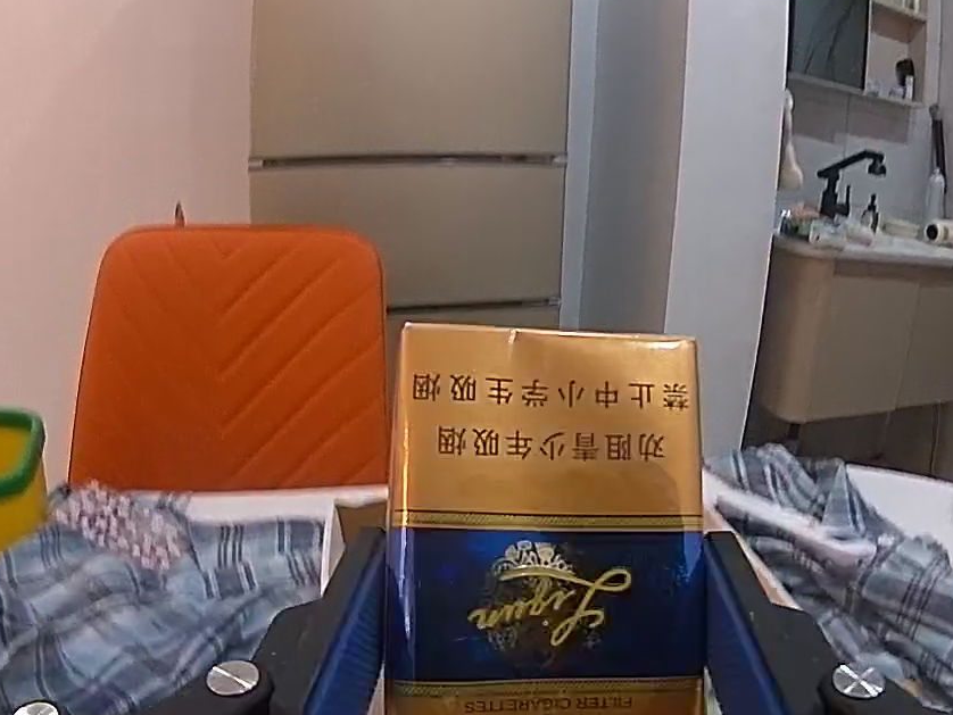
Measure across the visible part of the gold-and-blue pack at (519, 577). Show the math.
Real span ~ 5.1 cm
Opposite edges: (389, 579), (703, 576)
Span in pixels = sqrt((703 - 389)**2 + (579 - 576)**2) = 314 px
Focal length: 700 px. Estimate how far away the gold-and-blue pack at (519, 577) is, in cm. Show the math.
Distance from the camera = focal length * real span / span in pixels = 700 * 5.1 / 314 = 11.4 cm
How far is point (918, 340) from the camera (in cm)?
160.0
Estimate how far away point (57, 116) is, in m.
1.240
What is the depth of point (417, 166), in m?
1.063
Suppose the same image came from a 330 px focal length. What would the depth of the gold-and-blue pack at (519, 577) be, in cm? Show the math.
Distance from the camera = focal length * real span / span in pixels = 330 * 5.1 / 314 = 5.4 cm
